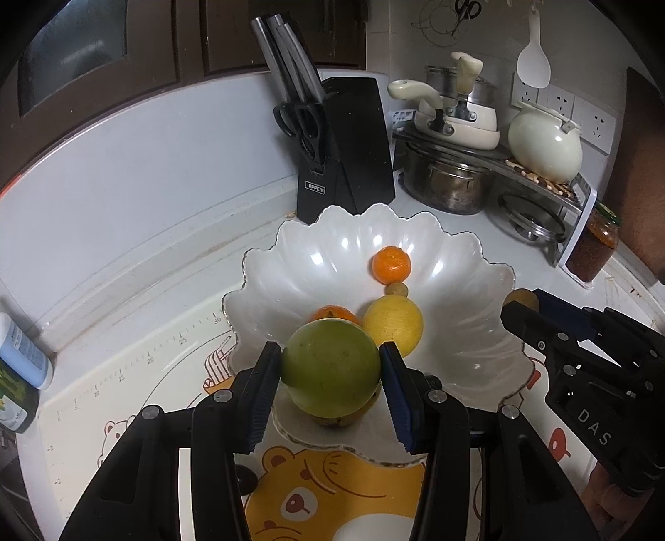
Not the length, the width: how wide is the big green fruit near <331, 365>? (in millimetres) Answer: approx. 43 mm
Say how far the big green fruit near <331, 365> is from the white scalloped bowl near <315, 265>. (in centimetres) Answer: approx. 21.1 cm
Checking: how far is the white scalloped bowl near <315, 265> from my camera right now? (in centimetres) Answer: approx. 30.1 cm
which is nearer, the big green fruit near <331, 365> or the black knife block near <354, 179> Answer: the big green fruit
